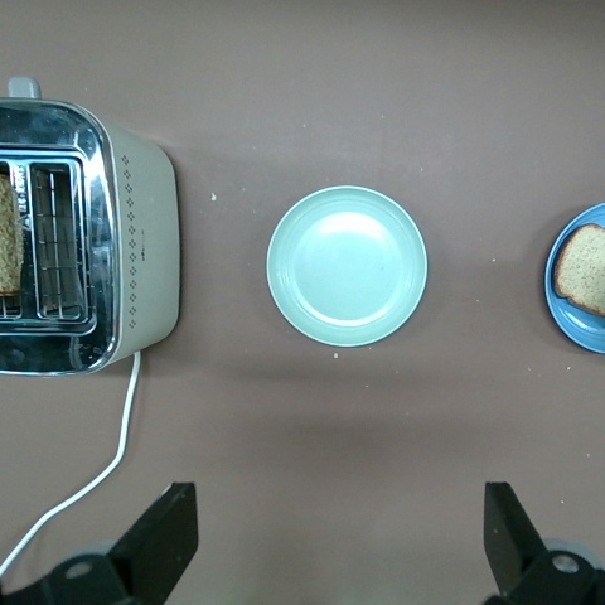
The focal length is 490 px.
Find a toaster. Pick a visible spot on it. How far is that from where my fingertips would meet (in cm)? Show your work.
Where the fingertips would meet: at (342, 492), depth ~ 16.4 cm
Toaster: at (93, 185), depth ~ 43.2 cm
Ahead = object depth - fingertip depth = 43.2 - 16.4 = 26.8 cm
Right of the fingertips ~ -23.9 cm
Down from the fingertips ~ -17.1 cm
Total distance = sqrt(ahead**2 + right**2 + down**2) = sqrt(26.8**2 + (-23.9)**2 + (-17.1)**2) = 39.8 cm
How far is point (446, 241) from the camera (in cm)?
63.0
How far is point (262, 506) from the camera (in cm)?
66.5
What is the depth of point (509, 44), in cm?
60.2
